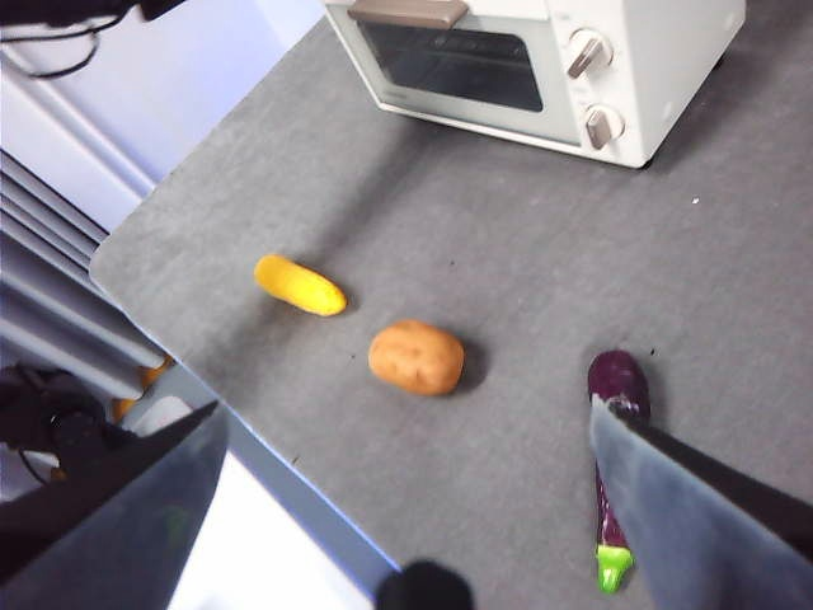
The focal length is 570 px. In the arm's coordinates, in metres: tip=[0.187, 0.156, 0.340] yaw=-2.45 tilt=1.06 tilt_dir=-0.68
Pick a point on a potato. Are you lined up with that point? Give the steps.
Potato: pixel (416, 356)
Where the gripper would land if it went straight down: below the image
Gap right in the image ≈ -0.092 m
Gap up in the image ≈ 0.196 m
Image right, in the arm's axes = (cos(yaw), sin(yaw)) = (cos(-2.45), sin(-2.45)) = (-0.770, -0.638)
Image up, in the arm's axes = (-sin(yaw), cos(yaw)) = (0.638, -0.770)
Move = gap right × image right + gap up × image up = -0.092 × (-0.770, -0.638) + 0.196 × (0.638, -0.770) = (0.196, -0.092) m
Target = tip + move = (0.187, 0.156) + (0.196, -0.092) = (0.383, 0.064) m
Length of the move = √(0.196² + (-0.092)²) = 0.217 m
Lined up (within 0.02 m)? 0.217 ≥ 0.02, so no
